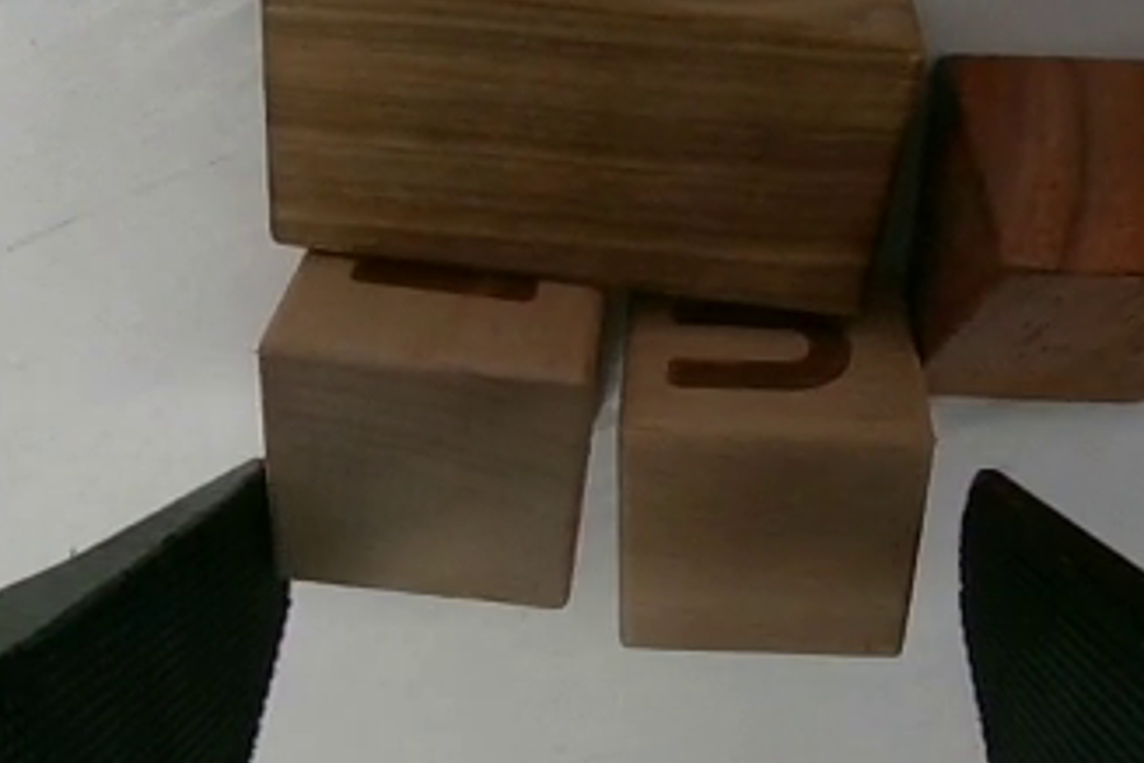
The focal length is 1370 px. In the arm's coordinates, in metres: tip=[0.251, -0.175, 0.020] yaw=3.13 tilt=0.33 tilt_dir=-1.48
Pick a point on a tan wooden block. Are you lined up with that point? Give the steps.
Tan wooden block: at (425, 393)
Where the gripper would land: (619, 486)
Error right in the picture ≈ -0.016 m
Error up in the picture ≈ 0.021 m
Picture right, in the arm's axes = (cos(yaw), sin(yaw)) = (cos(3.13), sin(3.13)) = (-1.000, 0.012)
Picture up, in the arm's axes = (-sin(yaw), cos(yaw)) = (-0.012, -1.000)
Move = error right · picture right + error up · picture up = -0.016 · (-1.000, 0.012) + 0.021 · (-0.012, -1.000) = (0.016, -0.021) m
Target = tip + move = (0.251, -0.175) + (0.016, -0.021) = (0.267, -0.196) m
Distance to move = √(0.016² + (-0.021)²) = 0.026 m
Lined up (within 0.02 m)? 0.026 ≥ 0.02, so no
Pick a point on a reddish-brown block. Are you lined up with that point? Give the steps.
Reddish-brown block: at (1124, 229)
Where the gripper would land: (619, 486)
Error right in the picture ≈ 0.044 m
Error up in the picture ≈ 0.042 m
Picture right, in the arm's axes = (cos(yaw), sin(yaw)) = (cos(3.13), sin(3.13)) = (-1.000, 0.012)
Picture up, in the arm's axes = (-sin(yaw), cos(yaw)) = (-0.012, -1.000)
Move = error right · picture right + error up · picture up = 0.044 · (-1.000, 0.012) + 0.042 · (-0.012, -1.000) = (-0.045, -0.041) m
Target = tip + move = (0.251, -0.175) + (-0.045, -0.041) = (0.206, -0.216) m
Distance to move = √((-0.045)² + (-0.041)²) = 0.061 m
Lined up (within 0.02 m)? 0.061 ≥ 0.02, so no
